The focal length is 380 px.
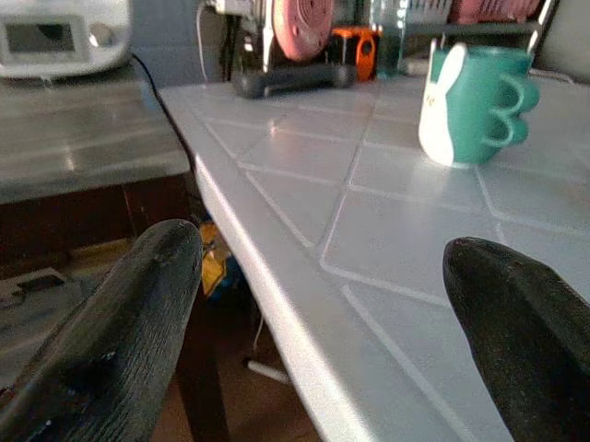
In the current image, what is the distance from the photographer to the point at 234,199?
281 millimetres

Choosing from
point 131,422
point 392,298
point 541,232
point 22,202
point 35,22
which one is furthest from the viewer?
point 35,22

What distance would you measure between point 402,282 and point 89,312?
0.542 ft

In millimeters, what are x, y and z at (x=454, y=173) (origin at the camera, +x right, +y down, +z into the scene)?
(134, -41, 320)

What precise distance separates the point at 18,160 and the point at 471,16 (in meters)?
0.847

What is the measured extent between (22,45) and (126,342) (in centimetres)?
69.6

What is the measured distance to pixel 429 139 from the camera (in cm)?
34.0

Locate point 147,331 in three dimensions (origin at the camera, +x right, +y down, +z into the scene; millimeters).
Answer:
(-27, 20, 66)

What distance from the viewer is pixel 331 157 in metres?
0.349

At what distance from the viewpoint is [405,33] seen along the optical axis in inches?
28.15

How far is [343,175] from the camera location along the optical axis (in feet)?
1.034

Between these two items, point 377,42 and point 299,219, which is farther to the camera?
point 377,42

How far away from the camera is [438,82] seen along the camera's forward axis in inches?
12.42

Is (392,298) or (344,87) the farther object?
(344,87)

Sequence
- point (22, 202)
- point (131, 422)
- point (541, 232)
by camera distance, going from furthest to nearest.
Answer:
point (22, 202)
point (541, 232)
point (131, 422)

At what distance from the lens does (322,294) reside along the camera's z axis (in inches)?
7.53

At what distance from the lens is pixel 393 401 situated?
0.140 meters

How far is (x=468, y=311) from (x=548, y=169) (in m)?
0.313

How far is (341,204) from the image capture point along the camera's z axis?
27.2 centimetres

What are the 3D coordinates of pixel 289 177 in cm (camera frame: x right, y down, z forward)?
(-0.8, -3.6, 31.1)

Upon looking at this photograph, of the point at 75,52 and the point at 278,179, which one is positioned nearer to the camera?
the point at 278,179

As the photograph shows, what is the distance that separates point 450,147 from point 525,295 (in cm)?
27.8

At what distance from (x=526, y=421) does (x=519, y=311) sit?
0.79 inches
